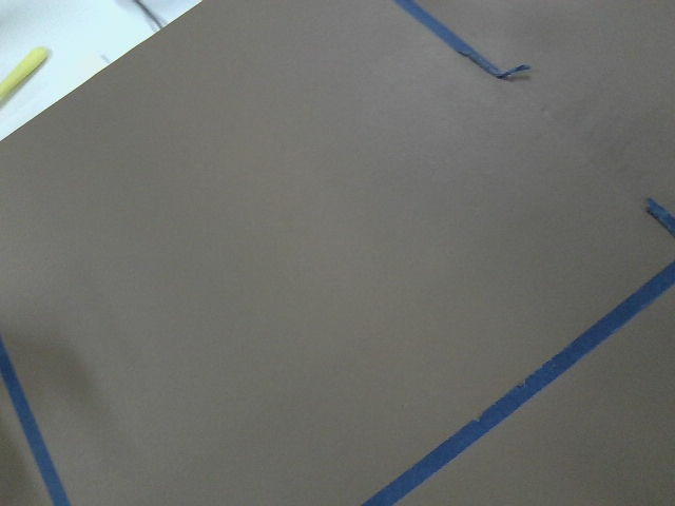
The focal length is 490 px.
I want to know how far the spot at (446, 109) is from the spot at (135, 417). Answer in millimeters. 293
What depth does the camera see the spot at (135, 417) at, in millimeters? 307
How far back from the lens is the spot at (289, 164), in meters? 0.353
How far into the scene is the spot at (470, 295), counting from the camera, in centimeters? 30.2
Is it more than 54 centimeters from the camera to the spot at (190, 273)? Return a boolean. false
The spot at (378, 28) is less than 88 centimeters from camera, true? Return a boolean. true
